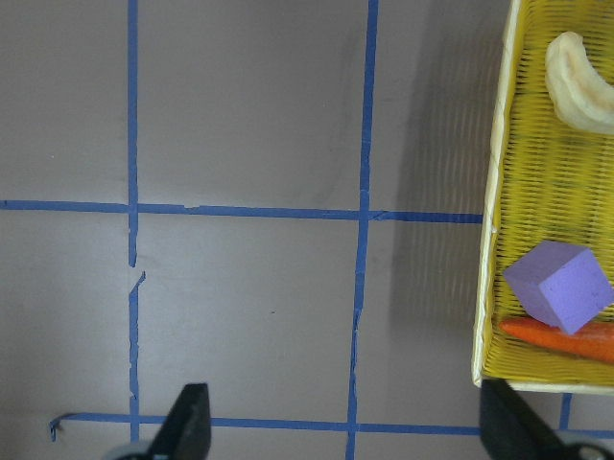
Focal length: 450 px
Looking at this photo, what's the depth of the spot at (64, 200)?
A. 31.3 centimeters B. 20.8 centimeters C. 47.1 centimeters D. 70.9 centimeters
C.
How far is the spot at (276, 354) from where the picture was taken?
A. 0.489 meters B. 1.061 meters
A.
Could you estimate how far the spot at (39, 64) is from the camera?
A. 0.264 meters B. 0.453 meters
B.
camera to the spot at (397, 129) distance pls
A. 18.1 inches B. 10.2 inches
A.
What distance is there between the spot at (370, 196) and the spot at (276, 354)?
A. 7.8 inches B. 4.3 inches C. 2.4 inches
A.
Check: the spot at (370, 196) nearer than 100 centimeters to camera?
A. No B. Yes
B.
